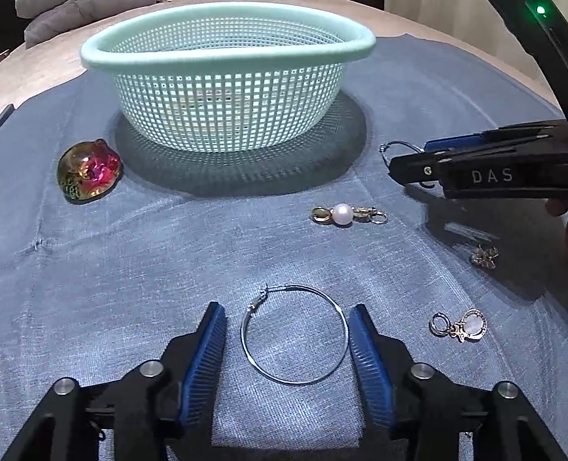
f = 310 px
Input: distance from camera to the blue cloth near <37, 285>? In mm, please. Use a full sentence.
Output: The blue cloth near <37, 285> sits 122 millimeters from the camera.
Input: distance camera the spot at <516, 368>
In mm, please. Use a full sentence.
Output: From the viewpoint of this photo, the spot at <516, 368> is 104 millimeters away.
Input: Out of the spot at <453, 251> and the gold drop earring near <461, 325>, which is closer in? Use a full sentence.
Output: Checking the spot at <453, 251> against the gold drop earring near <461, 325>, the one with less depth is the gold drop earring near <461, 325>.
Input: From where this photo was taken, how far away is the spot at <342, 147>? In mm, please. Use a full sentence.
Output: The spot at <342, 147> has a depth from the camera of 205 millimeters.
Input: Say which is nearer to the lens: the spot at <416, 50> or the spot at <336, 370>. Use a full sentence.
Output: Comparing the spot at <416, 50> with the spot at <336, 370>, the nearer to the camera is the spot at <336, 370>.
Input: closer to camera: the spot at <276, 321> or the spot at <245, 418>? Use a full sentence.
Output: Between the spot at <276, 321> and the spot at <245, 418>, the lens is nearest to the spot at <245, 418>.
Input: What's the length of the vector from the gold drop earring near <461, 325> to the blue cloth near <37, 285>? In mm, please. Use a full sentence.
Output: The distance of the gold drop earring near <461, 325> from the blue cloth near <37, 285> is about 213 millimeters.
